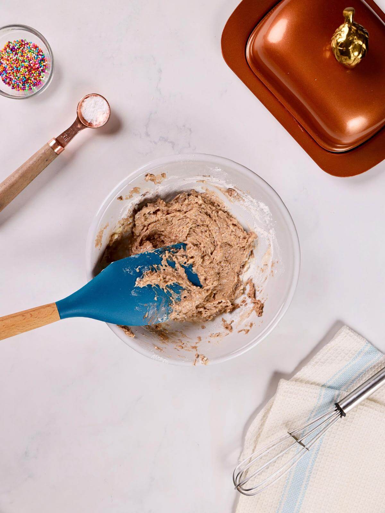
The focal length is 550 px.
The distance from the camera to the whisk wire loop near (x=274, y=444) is forty-eight centimetres.
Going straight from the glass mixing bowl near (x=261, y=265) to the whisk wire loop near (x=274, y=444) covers sixteen centimetres.
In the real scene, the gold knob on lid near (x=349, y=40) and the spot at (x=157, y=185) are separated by eighteen centimetres, point to point.
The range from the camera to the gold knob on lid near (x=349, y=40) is forty-two centimetres.
